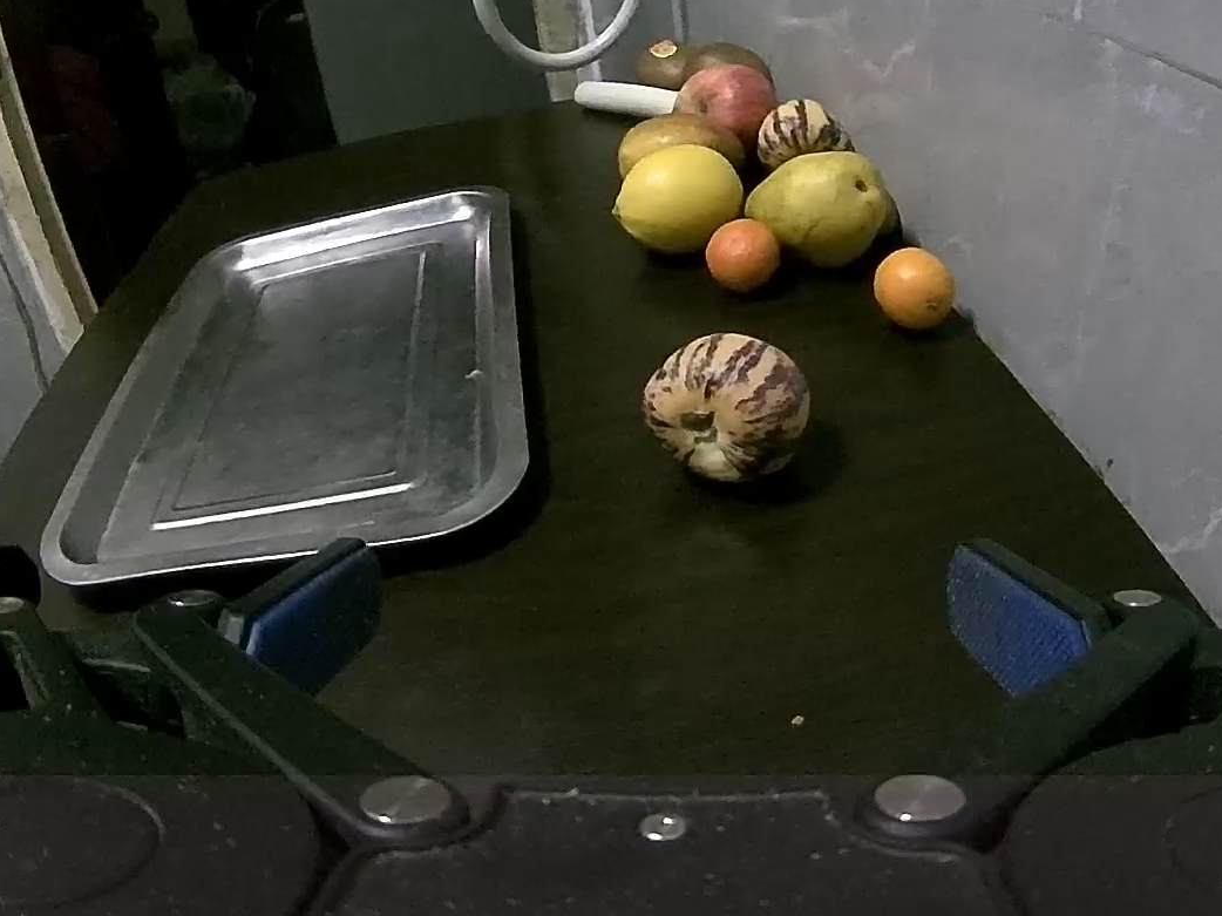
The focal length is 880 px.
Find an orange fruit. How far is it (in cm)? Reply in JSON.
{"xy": [911, 282], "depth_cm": 35.3}
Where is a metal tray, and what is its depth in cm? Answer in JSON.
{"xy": [325, 381], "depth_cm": 38.8}
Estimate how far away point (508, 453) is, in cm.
30.8
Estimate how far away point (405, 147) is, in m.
0.668
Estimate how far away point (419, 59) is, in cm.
126.2
